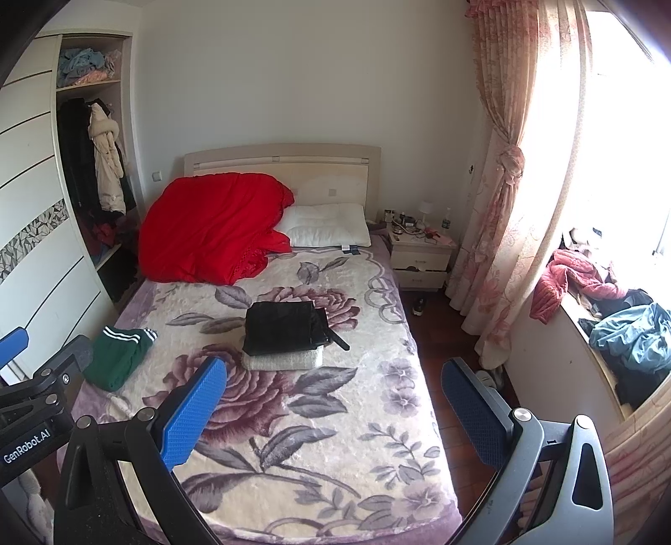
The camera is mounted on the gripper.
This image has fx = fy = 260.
Q1. What's the range from the camera to the spot at pixel [448, 123]?
(A) 14.34 m
(B) 6.81 m
(C) 1.54 m
(D) 3.23 m
A1. C

Q2. What's the distance to the spot at pixel [240, 445] from the camera position?
(A) 3.03 m
(B) 0.64 m
(C) 1.39 m
(D) 6.60 m
A2. B

Q3. What's the distance from my viewpoint to the spot at pixel [474, 312]?
(A) 0.42 m
(B) 0.65 m
(C) 1.01 m
(D) 1.56 m
A3. D

